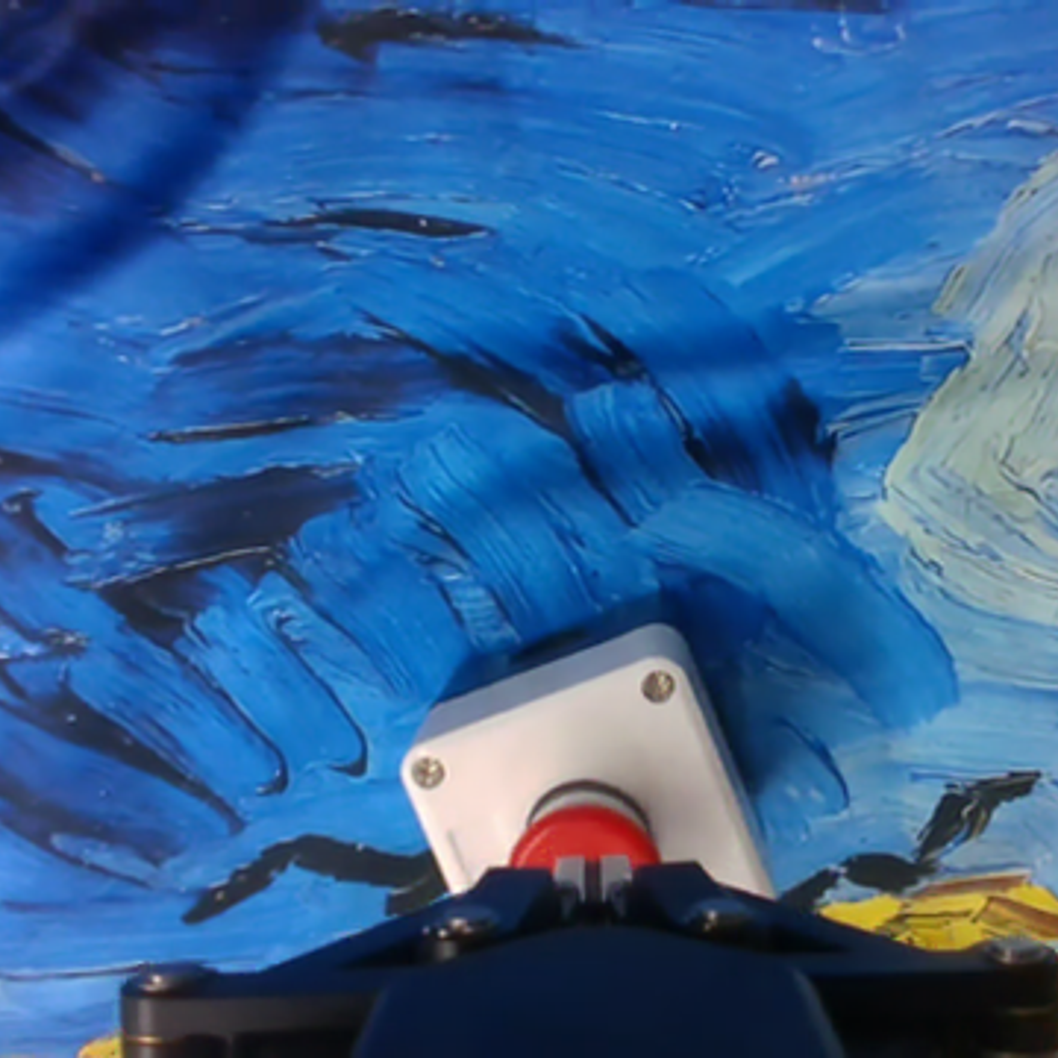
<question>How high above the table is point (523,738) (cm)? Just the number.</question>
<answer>6.7</answer>
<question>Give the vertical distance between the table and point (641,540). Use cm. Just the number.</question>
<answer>0.0</answer>
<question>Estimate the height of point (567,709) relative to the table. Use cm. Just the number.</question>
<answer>6.7</answer>
